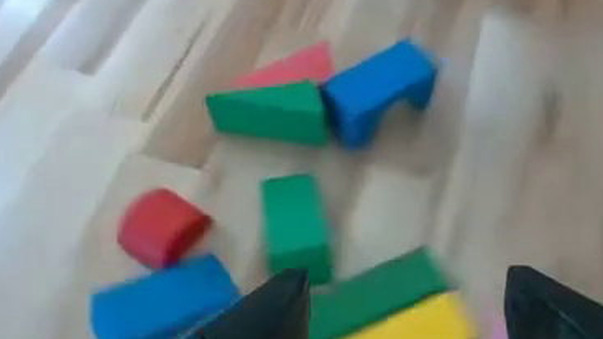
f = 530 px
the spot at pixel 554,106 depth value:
314 millimeters
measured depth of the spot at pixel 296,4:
372 millimeters
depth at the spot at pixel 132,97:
335 millimeters
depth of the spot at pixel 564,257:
261 millimeters
